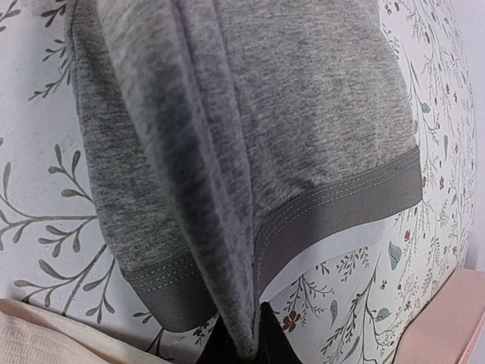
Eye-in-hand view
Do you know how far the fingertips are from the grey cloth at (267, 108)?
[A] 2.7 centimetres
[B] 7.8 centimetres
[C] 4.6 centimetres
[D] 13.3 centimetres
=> B
